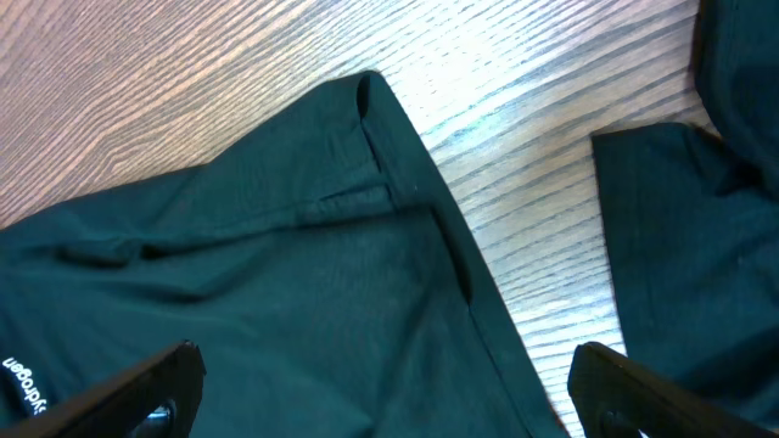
> How much should the claw move across and up or down to aim at the dark cloth at (688, 181)?
[A] left: 14 centimetres / up: 1 centimetre [B] right: 14 centimetres / up: 1 centimetre
B
> Is the fabric at (287, 254) positioned to the left or right of the gripper in this frame?
[A] left [B] right
A
> How far does the arm still need to advance before the fingertips are even with the fabric at (287, 254)?
[A] 4 centimetres [B] 15 centimetres [C] 31 centimetres [D] 8 centimetres
B
> Looking down the gripper's axis, how far ahead of the tips is the dark cloth at (688, 181)?
[A] 22 centimetres [B] 11 centimetres
B
